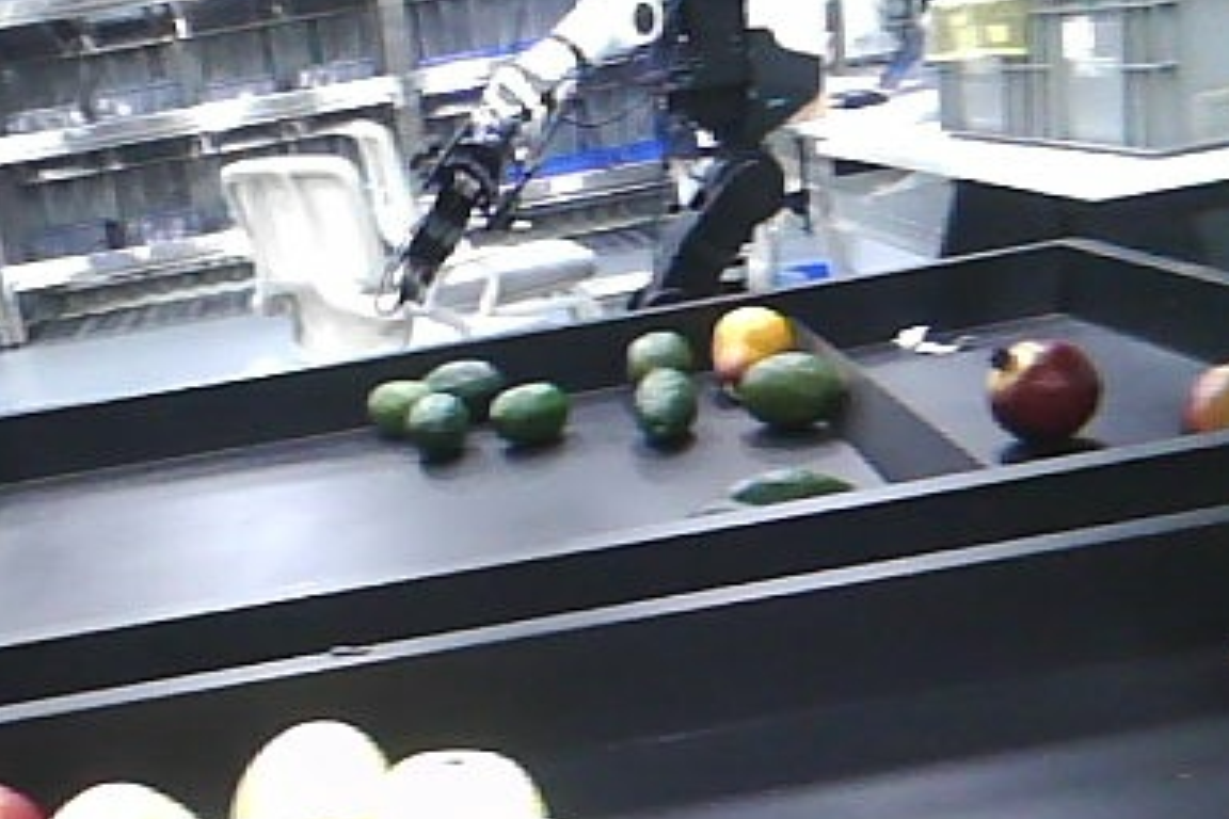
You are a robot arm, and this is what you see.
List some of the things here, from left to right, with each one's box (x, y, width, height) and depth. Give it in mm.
- green avocado: [403, 390, 71, 71], 1443 mm
- green avocado: [422, 358, 87, 64], 1535 mm
- green avocado: [490, 381, 80, 67], 1430 mm
- green avocado: [631, 368, 67, 77], 1375 mm
- green avocado: [727, 467, 128, 38], 1070 mm
- green avocado: [733, 349, 115, 83], 1338 mm
- red apple: [986, 339, 115, 106], 1176 mm

